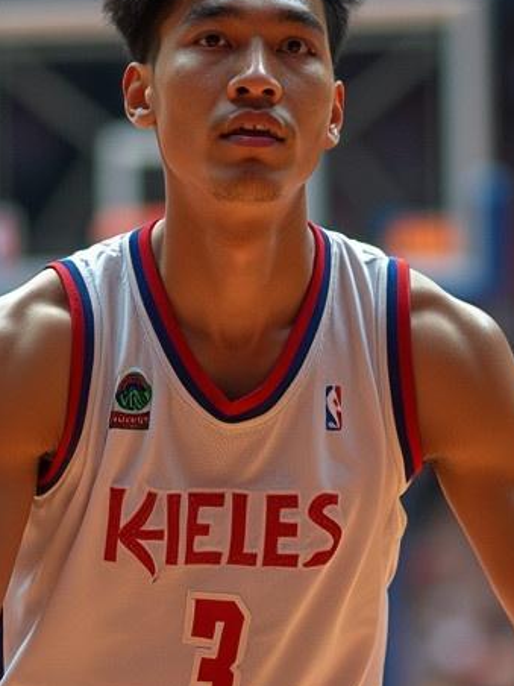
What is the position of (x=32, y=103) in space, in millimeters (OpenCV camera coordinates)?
(-962, -1020, 10294)

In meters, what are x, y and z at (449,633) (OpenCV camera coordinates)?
(1.11, 1.67, 13.69)

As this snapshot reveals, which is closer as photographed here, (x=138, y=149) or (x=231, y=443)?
(x=231, y=443)

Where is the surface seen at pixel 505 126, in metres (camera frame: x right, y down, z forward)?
(1.84, -1.59, 17.78)

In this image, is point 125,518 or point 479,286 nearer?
point 125,518

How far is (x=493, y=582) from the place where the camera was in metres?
3.23

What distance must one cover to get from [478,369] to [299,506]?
30 cm

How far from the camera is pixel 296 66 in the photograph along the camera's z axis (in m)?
3.16

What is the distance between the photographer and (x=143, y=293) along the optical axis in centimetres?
324

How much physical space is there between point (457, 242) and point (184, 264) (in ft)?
22.4

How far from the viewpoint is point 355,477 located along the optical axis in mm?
3174

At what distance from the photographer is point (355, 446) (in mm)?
3191

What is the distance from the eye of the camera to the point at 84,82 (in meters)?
10.3

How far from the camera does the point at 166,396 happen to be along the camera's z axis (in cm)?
315

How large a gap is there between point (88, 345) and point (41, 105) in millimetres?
7219

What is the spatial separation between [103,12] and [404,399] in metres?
0.73

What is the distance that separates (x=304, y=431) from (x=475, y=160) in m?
7.10

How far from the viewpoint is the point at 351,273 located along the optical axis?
3311 millimetres

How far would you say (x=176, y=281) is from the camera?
10.7ft

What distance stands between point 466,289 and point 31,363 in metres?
6.80

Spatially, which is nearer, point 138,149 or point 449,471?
point 449,471
